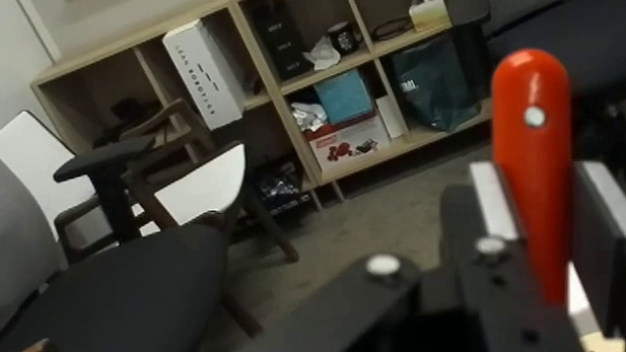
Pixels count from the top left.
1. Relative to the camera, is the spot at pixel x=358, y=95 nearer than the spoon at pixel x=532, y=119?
No.
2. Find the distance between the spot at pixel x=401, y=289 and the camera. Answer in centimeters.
Looks like 11.5 centimeters.
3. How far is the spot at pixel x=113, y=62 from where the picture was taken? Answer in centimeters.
The camera is 297.5 centimeters from the spot at pixel x=113, y=62.
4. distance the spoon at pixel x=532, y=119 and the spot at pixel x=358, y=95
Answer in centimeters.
Around 271.8 centimeters.
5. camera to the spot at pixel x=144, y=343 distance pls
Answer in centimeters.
About 133.8 centimeters from the camera.
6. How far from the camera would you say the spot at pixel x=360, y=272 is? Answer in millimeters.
120 millimeters.
